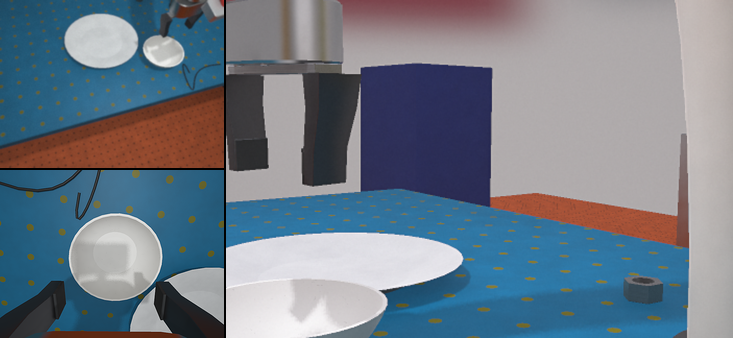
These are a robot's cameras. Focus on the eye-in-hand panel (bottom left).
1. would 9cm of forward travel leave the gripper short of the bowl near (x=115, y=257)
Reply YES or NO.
YES.
